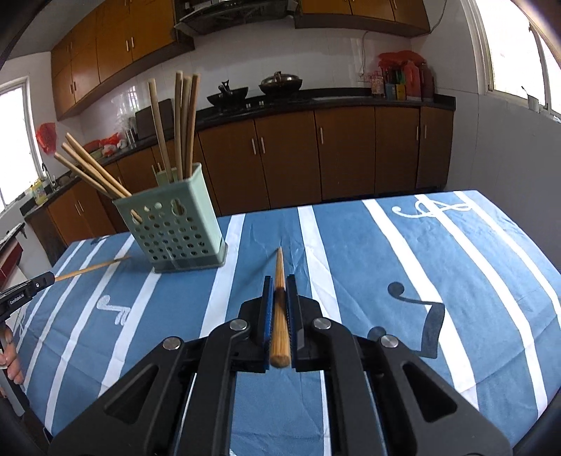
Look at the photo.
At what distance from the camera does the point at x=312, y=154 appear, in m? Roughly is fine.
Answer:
1.33
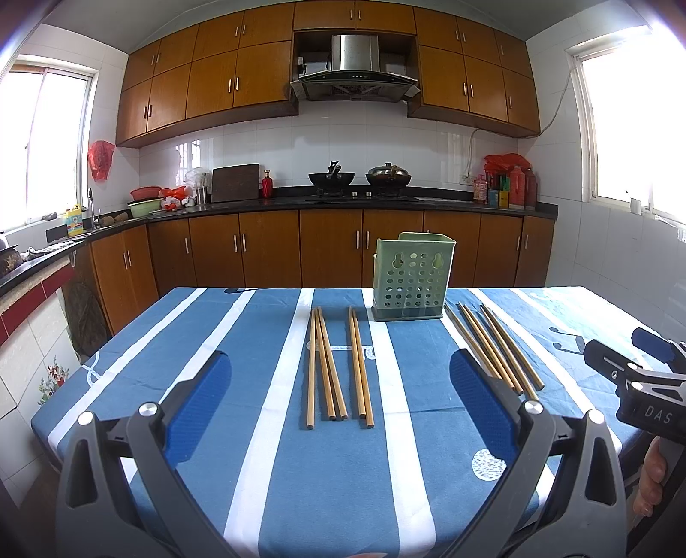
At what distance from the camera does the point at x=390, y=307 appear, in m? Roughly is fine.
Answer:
0.44
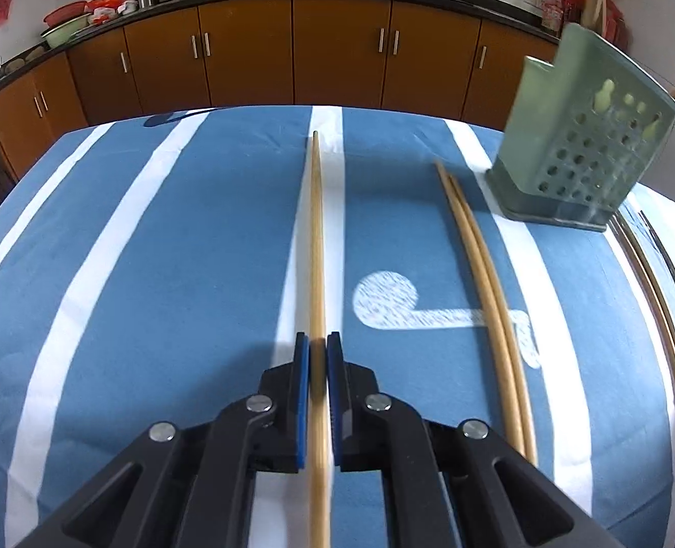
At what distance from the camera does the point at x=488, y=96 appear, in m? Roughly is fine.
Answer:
1.10
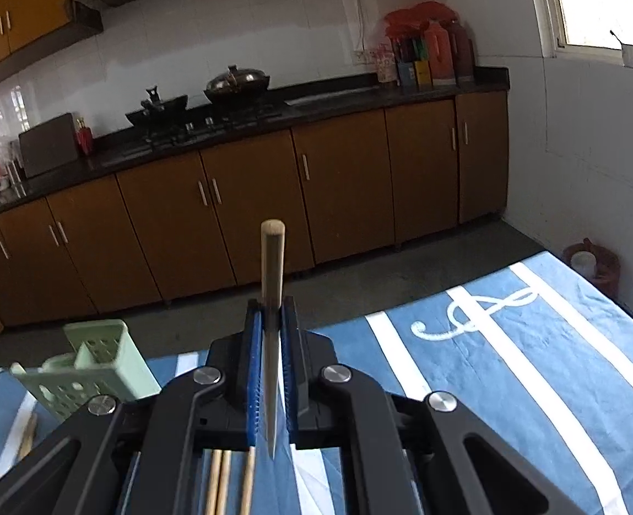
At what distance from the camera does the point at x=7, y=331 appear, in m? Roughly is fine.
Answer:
1.38
